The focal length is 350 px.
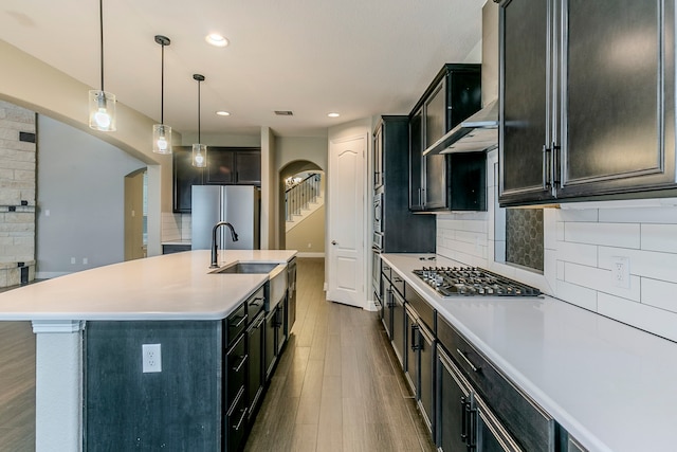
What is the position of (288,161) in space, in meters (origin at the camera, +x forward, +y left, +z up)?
(6.52, 0.93, 1.19)

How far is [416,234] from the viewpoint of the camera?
162 inches

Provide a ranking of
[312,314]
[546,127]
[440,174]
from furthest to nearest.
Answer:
[312,314] > [440,174] > [546,127]

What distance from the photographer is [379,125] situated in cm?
445

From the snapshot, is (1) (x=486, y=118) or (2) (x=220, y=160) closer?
(1) (x=486, y=118)

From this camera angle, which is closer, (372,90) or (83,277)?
(83,277)

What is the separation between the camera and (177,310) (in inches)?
60.2

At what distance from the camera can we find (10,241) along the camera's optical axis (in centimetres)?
674

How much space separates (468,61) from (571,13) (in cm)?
224

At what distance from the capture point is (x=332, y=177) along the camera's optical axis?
5.61 m

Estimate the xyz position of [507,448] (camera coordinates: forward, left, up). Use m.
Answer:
(1.06, -0.50, -0.66)

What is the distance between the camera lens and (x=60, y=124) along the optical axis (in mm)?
7184

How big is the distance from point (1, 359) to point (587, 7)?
4.71 metres

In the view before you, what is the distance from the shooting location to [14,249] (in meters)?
6.81

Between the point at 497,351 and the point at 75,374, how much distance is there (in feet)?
5.53

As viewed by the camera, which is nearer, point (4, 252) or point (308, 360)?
point (308, 360)

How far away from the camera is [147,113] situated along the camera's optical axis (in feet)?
16.9

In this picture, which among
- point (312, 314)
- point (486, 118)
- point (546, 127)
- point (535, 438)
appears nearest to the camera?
point (535, 438)

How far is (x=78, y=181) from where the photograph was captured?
24.0 ft

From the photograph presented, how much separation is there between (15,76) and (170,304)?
3093 millimetres

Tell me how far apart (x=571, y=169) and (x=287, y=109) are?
4213 mm

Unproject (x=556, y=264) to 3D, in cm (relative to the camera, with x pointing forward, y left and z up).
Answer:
(180, -111, -19)

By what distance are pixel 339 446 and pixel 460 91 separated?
2452mm
